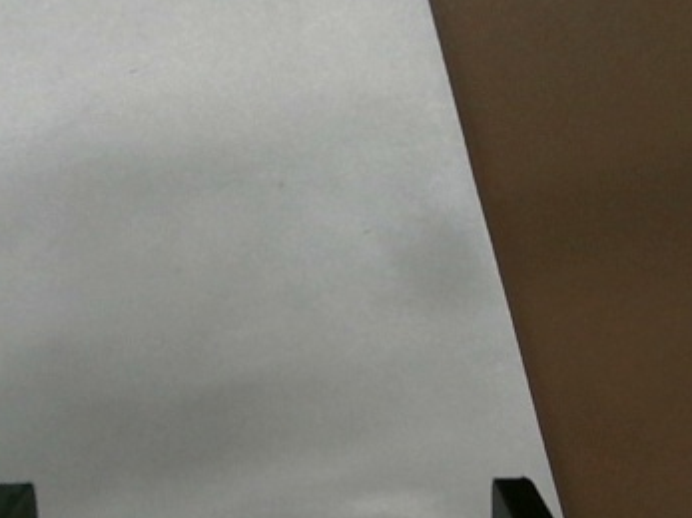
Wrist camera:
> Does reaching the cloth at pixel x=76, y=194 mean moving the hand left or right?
left
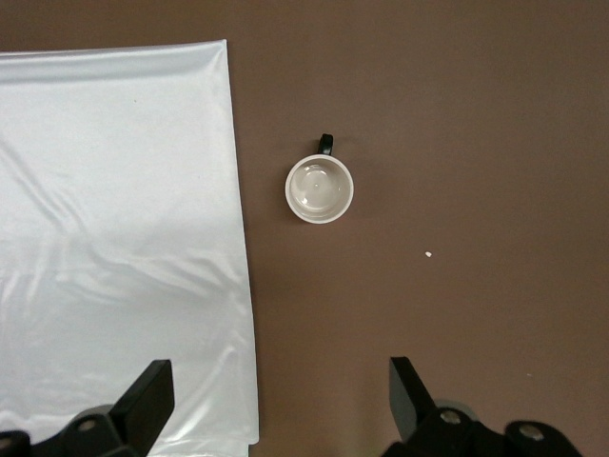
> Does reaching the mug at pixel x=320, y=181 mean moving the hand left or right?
right
